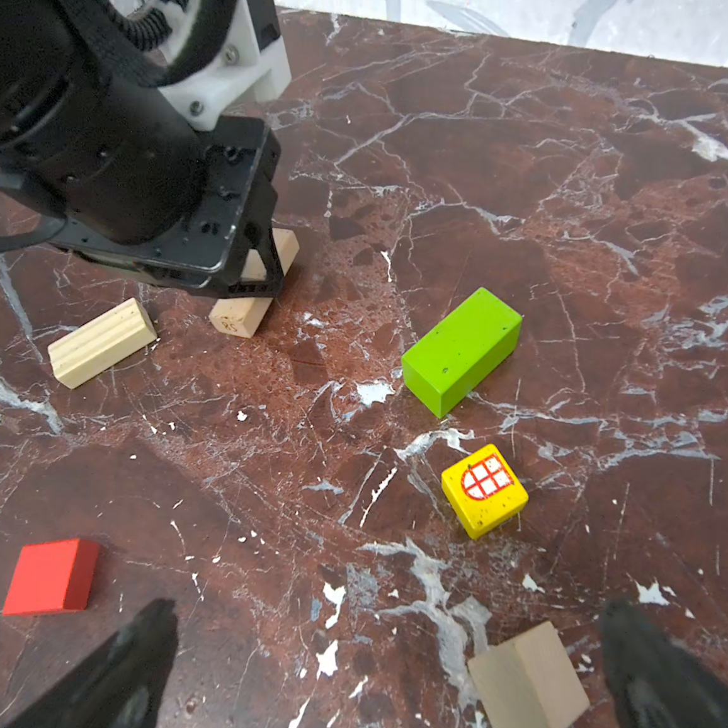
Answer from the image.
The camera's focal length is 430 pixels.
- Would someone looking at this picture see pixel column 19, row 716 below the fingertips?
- Yes.
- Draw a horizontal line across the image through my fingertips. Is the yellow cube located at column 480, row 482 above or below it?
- Above.
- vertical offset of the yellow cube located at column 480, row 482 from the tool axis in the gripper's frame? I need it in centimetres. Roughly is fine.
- 4 centimetres down.
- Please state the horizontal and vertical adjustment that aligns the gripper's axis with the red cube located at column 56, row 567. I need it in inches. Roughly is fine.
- 6 inches to the left / 3 inches down.
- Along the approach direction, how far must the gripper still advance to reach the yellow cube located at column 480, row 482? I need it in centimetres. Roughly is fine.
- 9 centimetres.
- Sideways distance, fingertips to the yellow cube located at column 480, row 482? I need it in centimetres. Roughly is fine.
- 5 centimetres to the right.
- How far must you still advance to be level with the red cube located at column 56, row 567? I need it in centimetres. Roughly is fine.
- 8 centimetres.
